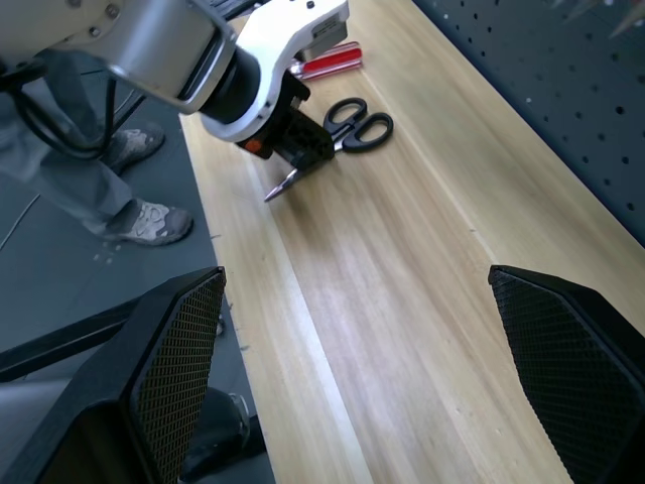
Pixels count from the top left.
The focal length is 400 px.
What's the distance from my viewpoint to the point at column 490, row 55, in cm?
About 36.5 centimeters from the camera.
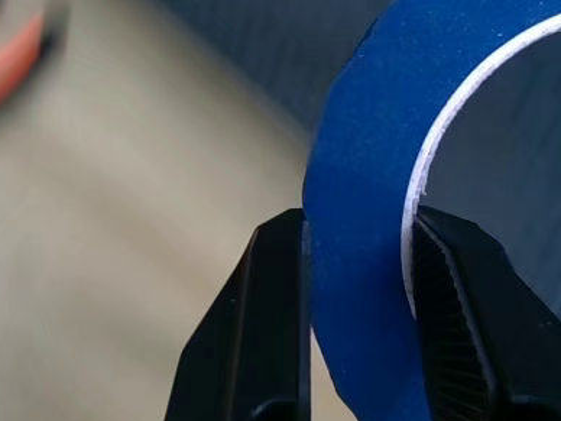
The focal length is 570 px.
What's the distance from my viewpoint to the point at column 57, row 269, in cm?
About 25.6 centimeters from the camera.
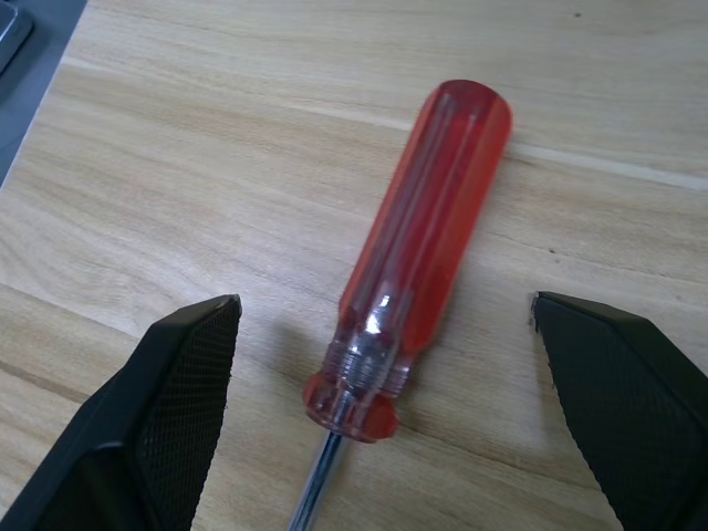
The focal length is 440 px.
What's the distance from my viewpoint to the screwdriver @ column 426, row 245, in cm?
About 9.9 centimeters from the camera.
